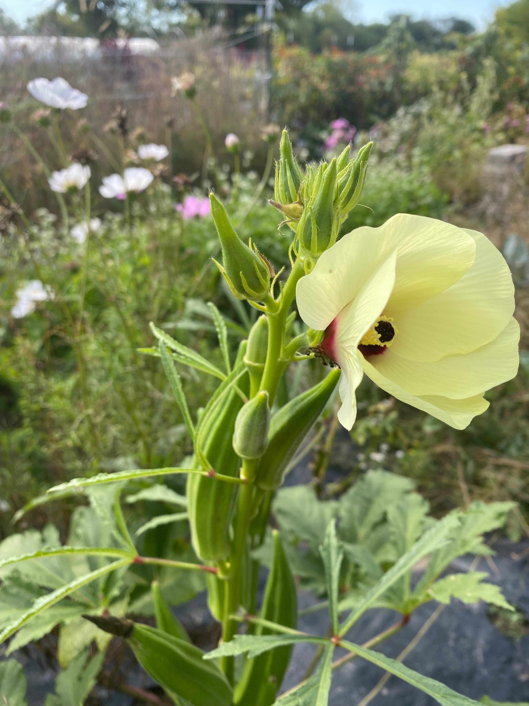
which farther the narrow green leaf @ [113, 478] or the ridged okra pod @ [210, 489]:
The ridged okra pod
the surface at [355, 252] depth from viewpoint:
0.218 metres
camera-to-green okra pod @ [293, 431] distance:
0.300 metres
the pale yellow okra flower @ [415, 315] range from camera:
0.252 metres
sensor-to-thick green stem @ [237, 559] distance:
0.337 metres
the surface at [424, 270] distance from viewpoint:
0.232 metres
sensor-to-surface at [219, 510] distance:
0.329 metres
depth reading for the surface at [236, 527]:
0.335 metres
